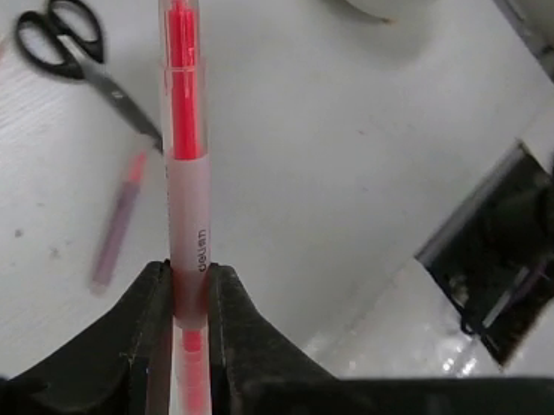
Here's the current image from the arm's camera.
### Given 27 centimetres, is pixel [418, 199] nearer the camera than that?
Nope

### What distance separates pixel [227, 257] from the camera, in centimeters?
43.5 centimetres

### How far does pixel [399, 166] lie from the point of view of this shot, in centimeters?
54.3 centimetres

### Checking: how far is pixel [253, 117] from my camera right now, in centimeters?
48.1 centimetres

